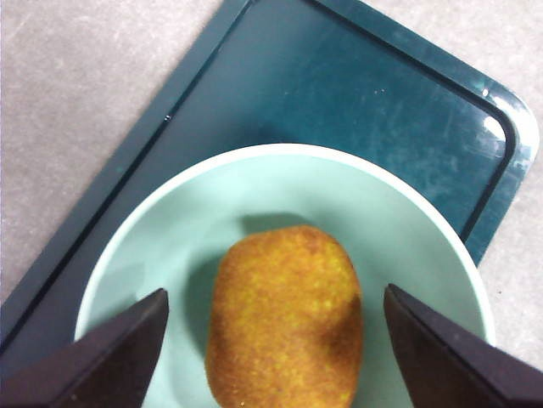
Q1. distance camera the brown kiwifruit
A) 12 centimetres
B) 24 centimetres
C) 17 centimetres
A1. A

